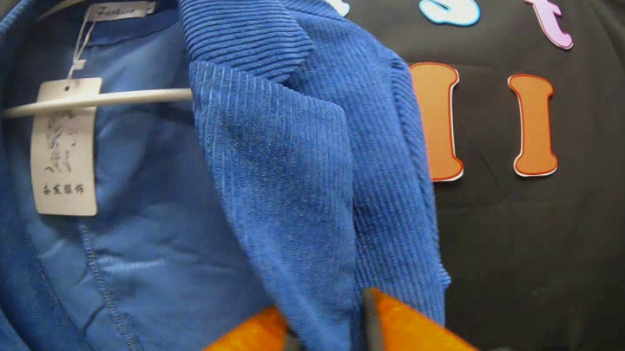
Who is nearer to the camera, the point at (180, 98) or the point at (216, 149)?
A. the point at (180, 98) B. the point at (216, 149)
B
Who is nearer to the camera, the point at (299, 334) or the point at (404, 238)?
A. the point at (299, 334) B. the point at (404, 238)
A
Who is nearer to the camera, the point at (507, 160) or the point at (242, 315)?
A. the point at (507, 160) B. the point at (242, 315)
B
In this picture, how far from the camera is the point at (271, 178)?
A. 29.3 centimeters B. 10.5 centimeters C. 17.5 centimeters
B
